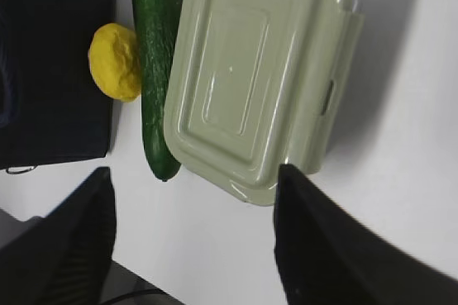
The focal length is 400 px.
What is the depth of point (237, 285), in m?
0.309
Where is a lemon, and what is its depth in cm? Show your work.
Position in the image: (113, 52)
Opposite edges: (110, 24), (118, 99)
Apparent span = sqrt((118 - 110)^2 + (99 - 24)^2) = 75 px
Physical span: about 6.2 cm
Distance = focal length * physical span / apparent span = 400 * 6.2 / 75 = 33.1 cm
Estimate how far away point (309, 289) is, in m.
0.090
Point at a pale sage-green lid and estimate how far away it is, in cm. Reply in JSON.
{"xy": [269, 28], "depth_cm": 20.5}
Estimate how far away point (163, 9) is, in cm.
28.8
